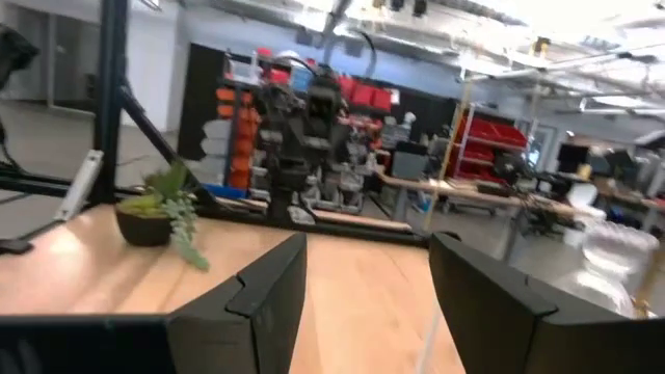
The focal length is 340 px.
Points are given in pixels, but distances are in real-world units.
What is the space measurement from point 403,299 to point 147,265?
0.398 m

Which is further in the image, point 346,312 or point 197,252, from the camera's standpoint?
point 197,252

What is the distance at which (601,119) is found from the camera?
488.7 centimetres

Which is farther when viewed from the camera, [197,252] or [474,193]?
[474,193]

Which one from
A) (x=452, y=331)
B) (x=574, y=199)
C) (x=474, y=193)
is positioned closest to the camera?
(x=452, y=331)

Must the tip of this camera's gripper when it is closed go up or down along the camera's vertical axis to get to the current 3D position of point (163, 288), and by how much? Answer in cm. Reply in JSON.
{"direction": "down", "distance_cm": 11.4}

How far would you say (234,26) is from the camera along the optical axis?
4.829m

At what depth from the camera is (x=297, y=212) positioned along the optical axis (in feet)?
2.613

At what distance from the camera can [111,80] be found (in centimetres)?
63.5

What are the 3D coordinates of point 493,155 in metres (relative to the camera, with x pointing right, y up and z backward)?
(2.249, 0.478, -4.744)

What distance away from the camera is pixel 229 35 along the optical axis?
4.848 m

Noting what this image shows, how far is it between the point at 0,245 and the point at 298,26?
5.010m

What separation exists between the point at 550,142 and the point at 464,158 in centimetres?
139.5

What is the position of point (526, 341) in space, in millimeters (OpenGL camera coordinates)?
(35, -28, -60)

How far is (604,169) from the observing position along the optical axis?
15.573 feet

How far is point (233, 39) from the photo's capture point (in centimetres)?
485.6

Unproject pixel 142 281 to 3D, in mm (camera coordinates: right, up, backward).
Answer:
(-259, -125, -454)

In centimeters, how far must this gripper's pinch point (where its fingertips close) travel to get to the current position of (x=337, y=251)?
59.0

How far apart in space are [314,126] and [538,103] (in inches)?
216.01

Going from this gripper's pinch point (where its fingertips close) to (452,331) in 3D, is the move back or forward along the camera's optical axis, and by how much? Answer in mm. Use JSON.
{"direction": "back", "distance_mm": 19}

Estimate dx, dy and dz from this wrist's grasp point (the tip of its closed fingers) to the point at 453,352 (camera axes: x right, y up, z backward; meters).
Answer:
(0.144, -0.193, -0.324)

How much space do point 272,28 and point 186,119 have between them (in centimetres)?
188.4

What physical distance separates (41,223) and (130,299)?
0.927 ft

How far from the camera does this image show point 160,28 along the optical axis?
15.413ft

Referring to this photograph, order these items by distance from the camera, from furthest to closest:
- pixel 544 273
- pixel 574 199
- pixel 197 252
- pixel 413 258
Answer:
pixel 574 199 > pixel 544 273 > pixel 413 258 > pixel 197 252

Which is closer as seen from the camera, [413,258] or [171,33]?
[413,258]

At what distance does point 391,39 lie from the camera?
4.855 m
